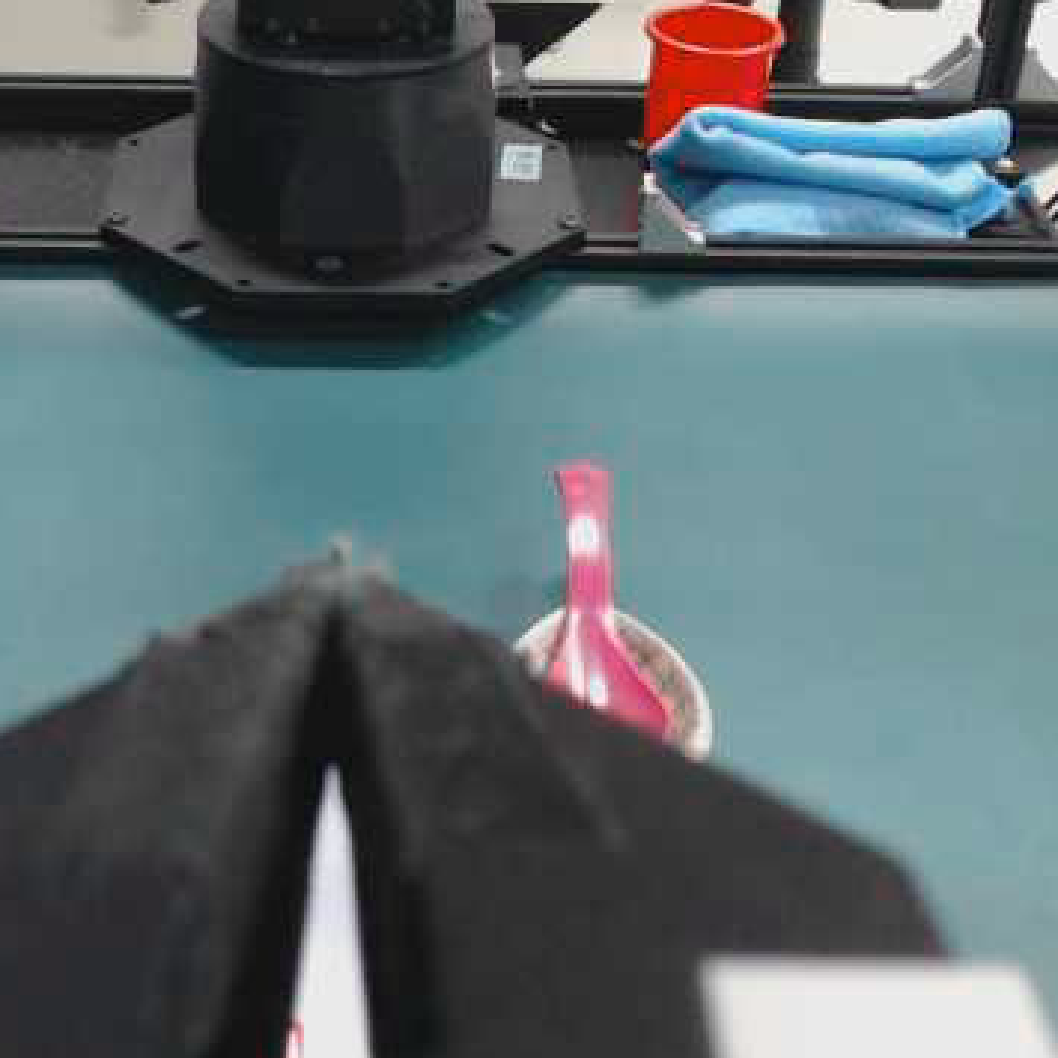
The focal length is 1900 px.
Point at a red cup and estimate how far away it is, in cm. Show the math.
Location: (713, 61)
Edges: (643, 72), (769, 75)
Size in pixels = sqrt((769 - 643)^2 + (75 - 72)^2) = 126 px
Physical size ≈ 4.5 cm
Depth = focal length * physical size / size in pixels = 1900 * 4.5 / 126 = 67.9 cm
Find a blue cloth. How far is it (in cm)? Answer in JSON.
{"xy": [832, 177], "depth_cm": 63.7}
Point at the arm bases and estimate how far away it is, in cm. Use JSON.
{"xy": [344, 102], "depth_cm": 55.7}
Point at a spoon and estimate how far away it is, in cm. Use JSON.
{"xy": [594, 612], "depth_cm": 45.0}
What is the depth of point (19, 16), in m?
1.03
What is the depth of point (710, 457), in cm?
53.9
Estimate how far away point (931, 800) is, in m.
0.41
